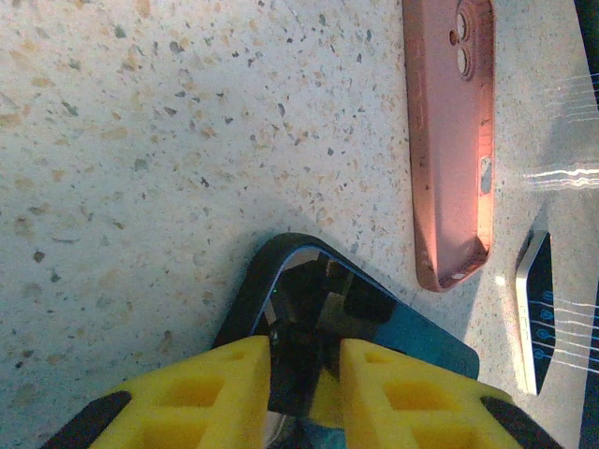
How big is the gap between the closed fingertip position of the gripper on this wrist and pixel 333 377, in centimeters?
2.9

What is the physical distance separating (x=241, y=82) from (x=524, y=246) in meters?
0.292

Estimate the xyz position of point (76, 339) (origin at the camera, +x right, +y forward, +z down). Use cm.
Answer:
(-4.9, 7.8, 2.5)

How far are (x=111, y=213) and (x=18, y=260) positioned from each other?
2.0 centimetres

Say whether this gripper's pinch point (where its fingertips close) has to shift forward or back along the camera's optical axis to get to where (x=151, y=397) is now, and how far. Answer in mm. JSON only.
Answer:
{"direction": "back", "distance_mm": 31}

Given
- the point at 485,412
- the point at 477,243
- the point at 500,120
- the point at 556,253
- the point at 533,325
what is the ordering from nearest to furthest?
1. the point at 485,412
2. the point at 477,243
3. the point at 500,120
4. the point at 533,325
5. the point at 556,253

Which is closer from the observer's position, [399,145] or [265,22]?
[265,22]

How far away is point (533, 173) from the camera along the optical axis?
0.309m

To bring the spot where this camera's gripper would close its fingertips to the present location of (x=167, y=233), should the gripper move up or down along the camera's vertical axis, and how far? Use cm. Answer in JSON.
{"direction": "up", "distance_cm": 3.2}

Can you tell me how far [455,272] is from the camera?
0.663 feet

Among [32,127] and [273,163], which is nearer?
[32,127]

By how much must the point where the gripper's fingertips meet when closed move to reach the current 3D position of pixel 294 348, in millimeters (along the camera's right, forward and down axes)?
(-3, 13, 2)

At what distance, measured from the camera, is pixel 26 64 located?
70 mm

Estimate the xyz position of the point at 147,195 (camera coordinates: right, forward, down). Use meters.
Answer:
(-0.037, 0.087, -0.007)

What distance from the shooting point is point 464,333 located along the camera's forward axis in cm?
22.4

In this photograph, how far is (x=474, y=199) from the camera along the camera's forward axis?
0.217 m

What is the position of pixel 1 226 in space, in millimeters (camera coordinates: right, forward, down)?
(-57, 69, 1)

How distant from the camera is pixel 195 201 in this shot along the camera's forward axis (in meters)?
0.096

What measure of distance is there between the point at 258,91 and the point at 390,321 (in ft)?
0.317

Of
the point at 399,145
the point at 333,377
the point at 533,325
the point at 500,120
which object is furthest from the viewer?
the point at 533,325

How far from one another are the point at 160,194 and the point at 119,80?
0.089ft

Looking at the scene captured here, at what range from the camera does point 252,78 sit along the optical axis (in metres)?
0.106

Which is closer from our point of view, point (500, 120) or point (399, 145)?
point (399, 145)

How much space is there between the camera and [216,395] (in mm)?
70

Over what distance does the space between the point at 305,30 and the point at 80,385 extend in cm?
11.9

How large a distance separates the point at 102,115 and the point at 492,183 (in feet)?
0.711

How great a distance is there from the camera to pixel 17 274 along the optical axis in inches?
2.78
